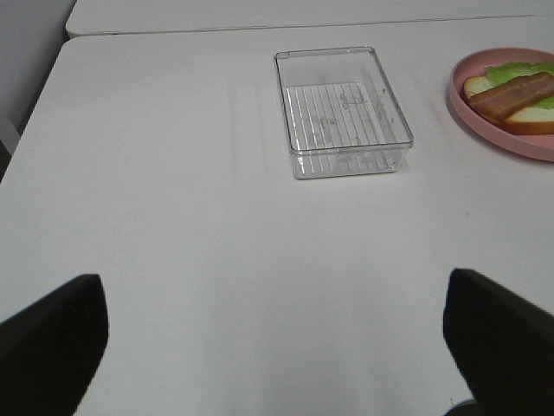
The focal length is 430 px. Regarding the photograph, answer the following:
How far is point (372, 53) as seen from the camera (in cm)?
56.0

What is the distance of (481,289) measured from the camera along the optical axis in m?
0.104

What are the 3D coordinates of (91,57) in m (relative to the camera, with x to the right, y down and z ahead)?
(-0.274, -0.196, 0.643)

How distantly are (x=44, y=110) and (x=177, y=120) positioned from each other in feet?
0.581

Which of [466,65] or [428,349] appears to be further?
[466,65]

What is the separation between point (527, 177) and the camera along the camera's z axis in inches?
18.72

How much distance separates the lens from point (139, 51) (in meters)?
0.653

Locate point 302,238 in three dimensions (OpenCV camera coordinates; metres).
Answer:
(0.027, 0.050, 0.425)

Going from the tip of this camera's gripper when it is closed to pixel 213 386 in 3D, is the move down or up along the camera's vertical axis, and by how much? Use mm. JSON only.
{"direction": "down", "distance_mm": 121}

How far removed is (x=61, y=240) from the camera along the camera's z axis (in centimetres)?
42.8

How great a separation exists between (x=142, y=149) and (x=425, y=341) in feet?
1.203

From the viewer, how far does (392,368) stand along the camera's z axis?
0.341 metres

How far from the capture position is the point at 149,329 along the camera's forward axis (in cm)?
36.6

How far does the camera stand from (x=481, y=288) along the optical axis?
0.104 meters

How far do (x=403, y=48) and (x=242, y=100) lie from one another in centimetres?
26.6

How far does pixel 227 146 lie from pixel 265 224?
0.126 meters

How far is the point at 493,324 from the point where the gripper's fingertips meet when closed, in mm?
55

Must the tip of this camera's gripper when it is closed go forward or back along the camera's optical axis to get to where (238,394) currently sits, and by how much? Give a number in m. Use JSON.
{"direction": "forward", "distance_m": 0.209}

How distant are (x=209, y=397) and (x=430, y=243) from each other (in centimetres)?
24.6

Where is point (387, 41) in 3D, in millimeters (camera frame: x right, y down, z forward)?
(174, -228, 665)

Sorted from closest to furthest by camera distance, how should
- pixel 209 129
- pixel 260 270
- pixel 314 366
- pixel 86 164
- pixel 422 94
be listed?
pixel 314 366 < pixel 260 270 < pixel 86 164 < pixel 209 129 < pixel 422 94

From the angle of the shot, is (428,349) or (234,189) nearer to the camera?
(428,349)

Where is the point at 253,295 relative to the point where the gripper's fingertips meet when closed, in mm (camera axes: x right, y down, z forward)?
(-20, 64, 264)

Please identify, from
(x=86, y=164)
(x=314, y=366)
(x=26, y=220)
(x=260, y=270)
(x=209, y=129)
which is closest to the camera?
(x=314, y=366)

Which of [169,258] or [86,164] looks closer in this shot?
[169,258]

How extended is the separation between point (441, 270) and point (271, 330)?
167 mm

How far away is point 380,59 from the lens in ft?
2.079
